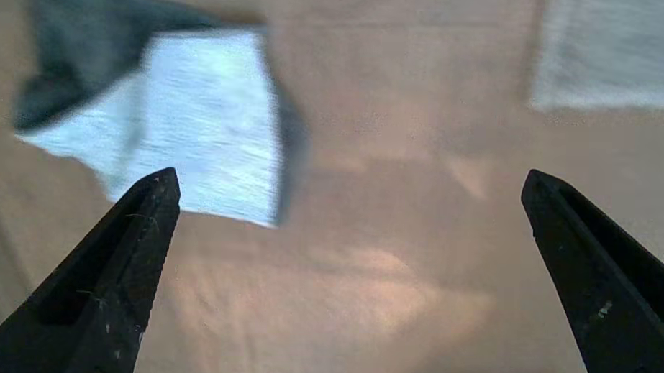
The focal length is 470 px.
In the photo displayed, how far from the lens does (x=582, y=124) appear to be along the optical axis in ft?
1.129

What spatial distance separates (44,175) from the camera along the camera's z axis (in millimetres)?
345

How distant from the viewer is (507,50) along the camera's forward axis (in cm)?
31.3

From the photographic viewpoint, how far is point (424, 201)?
37.5 centimetres

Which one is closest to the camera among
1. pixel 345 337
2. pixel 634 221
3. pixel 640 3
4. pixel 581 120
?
pixel 640 3

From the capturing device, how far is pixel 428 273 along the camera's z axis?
0.416 m

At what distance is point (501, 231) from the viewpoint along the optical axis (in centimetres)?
39.5

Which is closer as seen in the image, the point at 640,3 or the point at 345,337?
the point at 640,3

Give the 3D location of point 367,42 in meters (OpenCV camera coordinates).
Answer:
(0.022, -0.092, 0.308)

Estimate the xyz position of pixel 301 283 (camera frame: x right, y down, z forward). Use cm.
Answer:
(-2.8, 8.7, 41.7)

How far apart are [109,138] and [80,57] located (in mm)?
52

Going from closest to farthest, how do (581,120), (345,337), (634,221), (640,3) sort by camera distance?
(640,3), (581,120), (634,221), (345,337)

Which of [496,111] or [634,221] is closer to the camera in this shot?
[496,111]

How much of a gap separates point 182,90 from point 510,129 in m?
0.228

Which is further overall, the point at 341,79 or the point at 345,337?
the point at 345,337

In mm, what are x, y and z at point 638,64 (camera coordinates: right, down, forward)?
(200, -80, 318)

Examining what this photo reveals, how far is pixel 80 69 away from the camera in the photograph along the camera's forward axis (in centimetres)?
28.9

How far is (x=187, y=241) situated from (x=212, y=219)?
0.105ft

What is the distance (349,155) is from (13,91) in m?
0.236

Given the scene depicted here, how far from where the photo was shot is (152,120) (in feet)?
0.974

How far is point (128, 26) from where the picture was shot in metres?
0.286

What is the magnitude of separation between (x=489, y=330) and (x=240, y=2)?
1.210 ft

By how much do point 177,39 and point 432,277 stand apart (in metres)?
0.284
